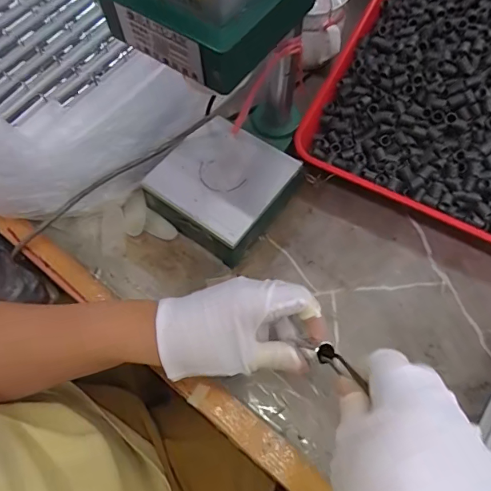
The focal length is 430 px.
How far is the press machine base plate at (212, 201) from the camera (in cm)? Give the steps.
Opposite edges: (164, 157), (263, 233)
Actual size ≈ 13.4 cm
Size in the image = √((263 - 164)² + (233 - 157)²) = 125 px
Depth = focal length · actual size / size in the image = 430 · 13.4 / 125 = 46.1 cm
